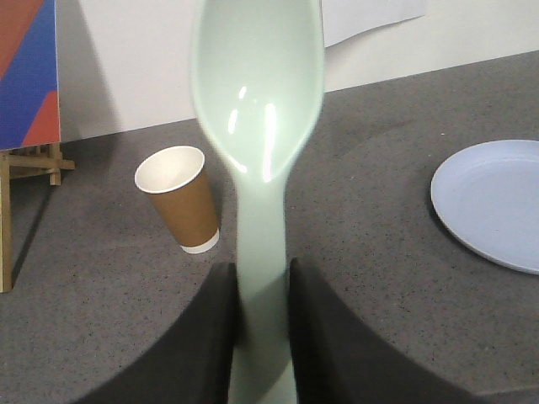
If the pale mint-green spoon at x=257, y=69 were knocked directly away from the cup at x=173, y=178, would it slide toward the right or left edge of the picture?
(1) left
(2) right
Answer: (2)
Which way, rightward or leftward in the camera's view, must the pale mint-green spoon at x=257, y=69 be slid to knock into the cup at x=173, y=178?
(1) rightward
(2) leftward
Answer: (2)
